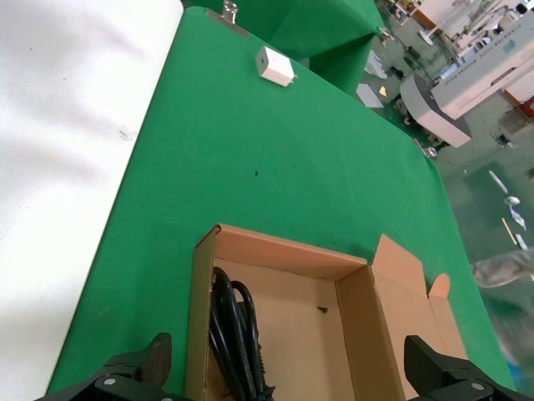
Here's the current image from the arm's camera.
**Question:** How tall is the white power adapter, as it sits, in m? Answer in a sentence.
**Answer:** I'd say 0.028 m.

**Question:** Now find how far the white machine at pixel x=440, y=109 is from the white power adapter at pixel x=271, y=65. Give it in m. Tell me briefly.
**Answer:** Close to 2.758 m.

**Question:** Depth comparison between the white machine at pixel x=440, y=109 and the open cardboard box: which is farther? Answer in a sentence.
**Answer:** It would be the white machine.

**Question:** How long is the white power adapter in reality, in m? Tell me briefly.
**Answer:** Estimated 0.068 m.

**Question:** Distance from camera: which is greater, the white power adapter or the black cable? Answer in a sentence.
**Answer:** My answer is the white power adapter.

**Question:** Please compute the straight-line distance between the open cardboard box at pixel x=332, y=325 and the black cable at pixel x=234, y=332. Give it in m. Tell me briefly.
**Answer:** 0.137 m or so.

